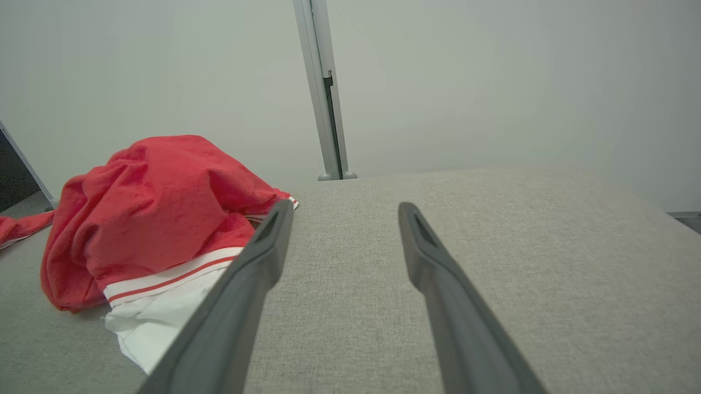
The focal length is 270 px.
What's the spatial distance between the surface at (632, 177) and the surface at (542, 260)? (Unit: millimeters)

718 millimeters

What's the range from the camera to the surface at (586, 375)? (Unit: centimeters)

15.6 centimeters

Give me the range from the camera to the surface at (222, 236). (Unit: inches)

9.5 inches

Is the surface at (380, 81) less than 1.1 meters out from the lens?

Yes

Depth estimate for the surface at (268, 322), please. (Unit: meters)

0.212 meters

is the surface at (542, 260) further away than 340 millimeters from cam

No

